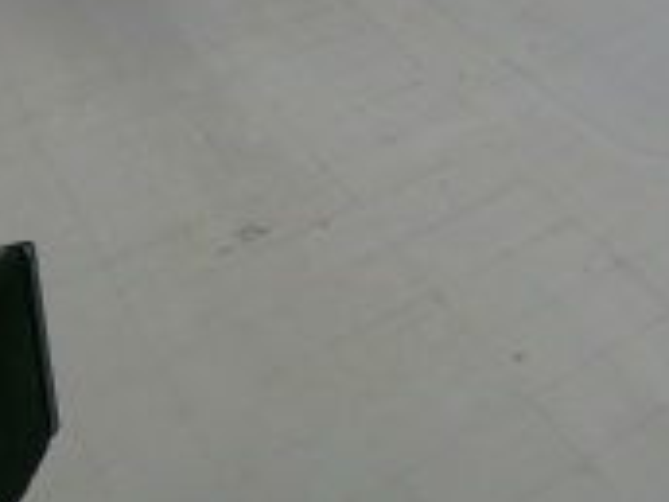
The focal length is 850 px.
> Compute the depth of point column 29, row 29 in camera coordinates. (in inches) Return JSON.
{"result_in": 12.8}
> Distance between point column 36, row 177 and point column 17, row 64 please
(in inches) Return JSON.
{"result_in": 2.6}
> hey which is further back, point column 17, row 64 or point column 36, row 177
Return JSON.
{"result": "point column 17, row 64"}
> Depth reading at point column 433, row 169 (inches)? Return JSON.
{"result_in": 10.0}
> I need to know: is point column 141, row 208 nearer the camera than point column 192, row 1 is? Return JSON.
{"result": true}
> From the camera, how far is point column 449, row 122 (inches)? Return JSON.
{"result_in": 10.6}
